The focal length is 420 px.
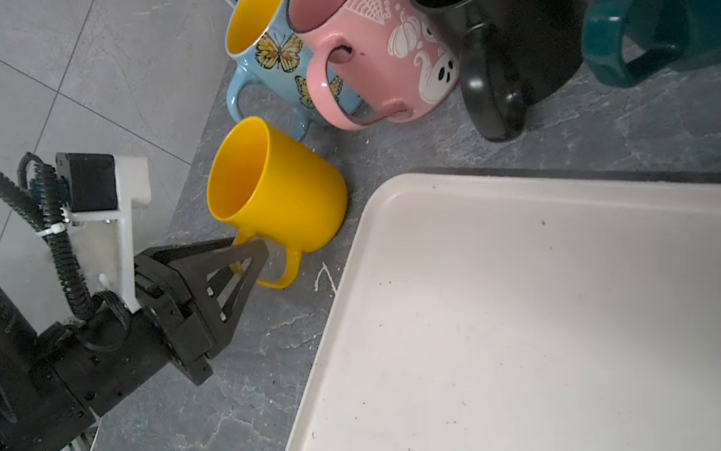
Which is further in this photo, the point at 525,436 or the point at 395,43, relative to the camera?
the point at 395,43

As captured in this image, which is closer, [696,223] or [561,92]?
[696,223]

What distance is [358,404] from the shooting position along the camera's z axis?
0.982ft

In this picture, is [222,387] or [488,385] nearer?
[488,385]

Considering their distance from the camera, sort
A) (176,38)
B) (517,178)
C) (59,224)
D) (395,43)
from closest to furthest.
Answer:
(59,224), (517,178), (395,43), (176,38)

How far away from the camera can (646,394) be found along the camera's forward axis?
8.09 inches

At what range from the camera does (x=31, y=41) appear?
21.38 inches

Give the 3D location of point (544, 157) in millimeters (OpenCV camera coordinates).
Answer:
(115, -39, 284)

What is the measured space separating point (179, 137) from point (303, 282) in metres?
0.438

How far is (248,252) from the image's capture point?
1.024ft

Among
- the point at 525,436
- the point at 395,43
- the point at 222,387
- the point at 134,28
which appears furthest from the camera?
the point at 134,28

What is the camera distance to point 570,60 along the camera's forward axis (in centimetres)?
28.2

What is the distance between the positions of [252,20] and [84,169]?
237 mm

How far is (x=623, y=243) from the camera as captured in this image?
235 millimetres

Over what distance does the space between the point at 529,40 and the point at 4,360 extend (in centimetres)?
32.0

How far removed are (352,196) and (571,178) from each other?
0.178 m

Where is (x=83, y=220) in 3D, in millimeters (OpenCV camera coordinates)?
(-145, -2, 210)

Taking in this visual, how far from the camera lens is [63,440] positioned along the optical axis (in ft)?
0.725

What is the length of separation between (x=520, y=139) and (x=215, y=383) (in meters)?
0.350

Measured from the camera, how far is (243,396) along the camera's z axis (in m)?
0.384

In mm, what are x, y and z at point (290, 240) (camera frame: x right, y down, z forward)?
(-61, 14, 354)

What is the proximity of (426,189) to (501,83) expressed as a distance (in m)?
0.094

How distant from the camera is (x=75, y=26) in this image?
58.0 centimetres
